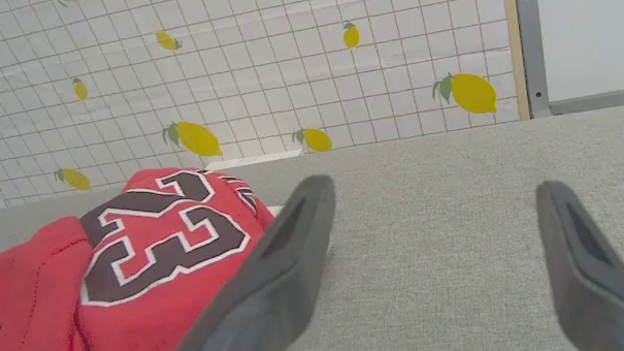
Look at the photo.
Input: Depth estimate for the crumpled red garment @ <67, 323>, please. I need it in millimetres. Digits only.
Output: 260
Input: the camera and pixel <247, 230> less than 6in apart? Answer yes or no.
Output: No
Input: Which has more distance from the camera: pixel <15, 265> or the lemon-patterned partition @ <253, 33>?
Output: lemon-patterned partition @ <253, 33>
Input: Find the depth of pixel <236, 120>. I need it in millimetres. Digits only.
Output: 1096
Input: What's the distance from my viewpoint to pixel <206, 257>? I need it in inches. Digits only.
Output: 11.0
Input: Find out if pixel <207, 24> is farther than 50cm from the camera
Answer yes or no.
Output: Yes
